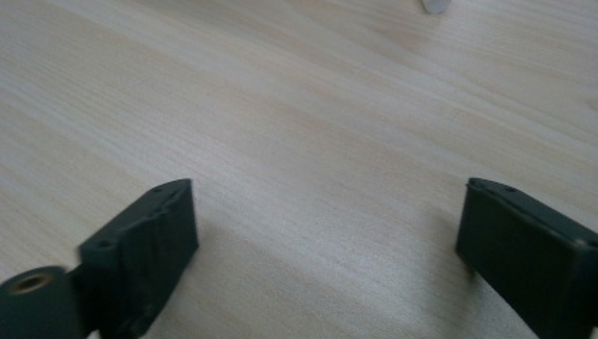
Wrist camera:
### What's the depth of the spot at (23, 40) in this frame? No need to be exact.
15 centimetres

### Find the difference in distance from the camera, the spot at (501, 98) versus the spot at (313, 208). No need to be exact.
2 centimetres

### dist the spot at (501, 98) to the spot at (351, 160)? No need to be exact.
7 centimetres

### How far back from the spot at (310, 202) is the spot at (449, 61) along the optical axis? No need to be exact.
3 centimetres

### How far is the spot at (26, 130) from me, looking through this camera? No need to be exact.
12 centimetres

